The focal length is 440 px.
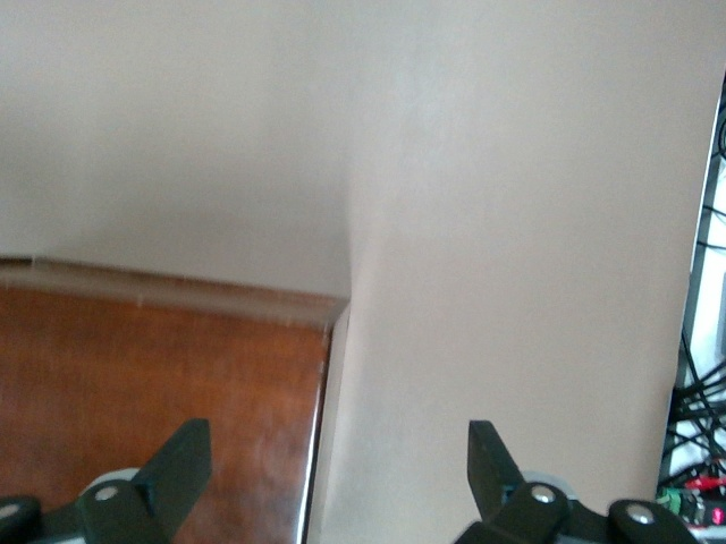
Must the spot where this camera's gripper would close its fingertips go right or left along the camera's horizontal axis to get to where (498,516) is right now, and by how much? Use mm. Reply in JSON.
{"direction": "right", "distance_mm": 39}

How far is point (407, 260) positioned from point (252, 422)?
10.11 inches

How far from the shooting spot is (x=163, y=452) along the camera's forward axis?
4.91 inches

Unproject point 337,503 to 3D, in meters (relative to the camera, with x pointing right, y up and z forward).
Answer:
(-0.031, -0.245, 0.471)

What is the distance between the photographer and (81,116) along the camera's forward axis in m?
0.464

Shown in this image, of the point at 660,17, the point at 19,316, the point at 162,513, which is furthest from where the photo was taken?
the point at 660,17

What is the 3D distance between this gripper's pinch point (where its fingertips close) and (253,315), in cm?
11.6

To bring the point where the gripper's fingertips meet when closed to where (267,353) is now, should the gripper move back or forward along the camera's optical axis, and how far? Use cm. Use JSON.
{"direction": "forward", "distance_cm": 9.1}

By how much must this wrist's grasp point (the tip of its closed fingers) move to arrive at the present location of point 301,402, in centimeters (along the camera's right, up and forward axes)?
(-2.8, -1.1, 9.2)

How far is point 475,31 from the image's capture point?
1.507 ft

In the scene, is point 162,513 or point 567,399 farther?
point 567,399

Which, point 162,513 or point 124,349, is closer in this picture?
point 162,513

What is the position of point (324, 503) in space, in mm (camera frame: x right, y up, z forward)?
(-45, -245, 471)

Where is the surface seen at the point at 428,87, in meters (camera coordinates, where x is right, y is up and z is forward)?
(0.065, 0.199, 0.461)

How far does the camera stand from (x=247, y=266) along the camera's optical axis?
0.466 meters

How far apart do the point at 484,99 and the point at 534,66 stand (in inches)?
2.49

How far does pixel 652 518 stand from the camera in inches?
3.66

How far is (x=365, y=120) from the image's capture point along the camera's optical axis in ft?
1.516

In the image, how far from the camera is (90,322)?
256 millimetres

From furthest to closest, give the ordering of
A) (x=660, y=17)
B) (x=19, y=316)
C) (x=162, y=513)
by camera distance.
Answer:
(x=660, y=17)
(x=19, y=316)
(x=162, y=513)

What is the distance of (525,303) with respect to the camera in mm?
465

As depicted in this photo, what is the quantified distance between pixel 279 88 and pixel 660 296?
461mm

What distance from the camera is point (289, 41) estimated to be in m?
0.461

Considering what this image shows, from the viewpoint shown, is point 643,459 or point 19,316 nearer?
point 19,316

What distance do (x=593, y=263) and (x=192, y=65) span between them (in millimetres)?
475

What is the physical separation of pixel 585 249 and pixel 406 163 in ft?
0.691

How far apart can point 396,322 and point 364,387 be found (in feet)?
0.252
